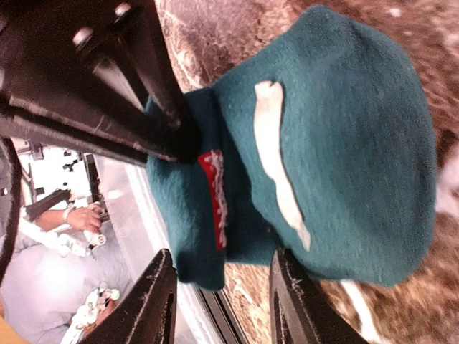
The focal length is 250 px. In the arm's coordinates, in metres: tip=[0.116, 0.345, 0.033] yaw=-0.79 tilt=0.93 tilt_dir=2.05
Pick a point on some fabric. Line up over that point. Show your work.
Fabric: pixel (359, 159)
Going straight down, the gripper lands at: (262, 241)
Error right in the picture ≈ 0.032 m
Error up in the picture ≈ 0.041 m
Picture right, in the arm's axes = (cos(yaw), sin(yaw)) = (cos(-0.79), sin(-0.79)) = (0.704, -0.710)
Picture up, in the arm's axes = (-sin(yaw), cos(yaw)) = (0.710, 0.704)
Move = error right × picture right + error up × picture up = 0.032 × (0.704, -0.710) + 0.041 × (0.710, 0.704) = (0.052, 0.006) m
New position = tip + move = (0.116, 0.345) + (0.052, 0.006) = (0.168, 0.351) m
Length of the move = √(0.052² + 0.006²) = 0.052 m
Already lined up (within 0.02 m)? 0.052 ≥ 0.02, so no
